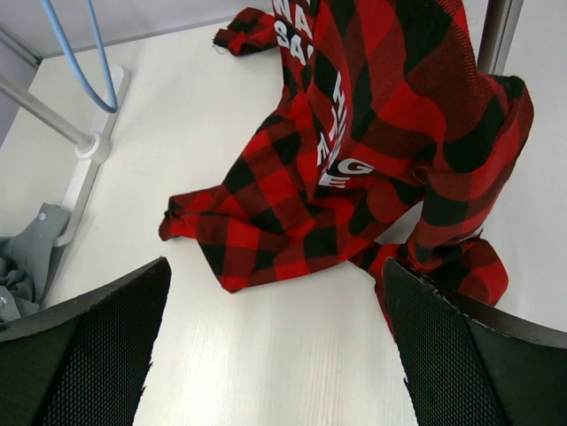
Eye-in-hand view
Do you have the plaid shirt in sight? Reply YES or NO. YES
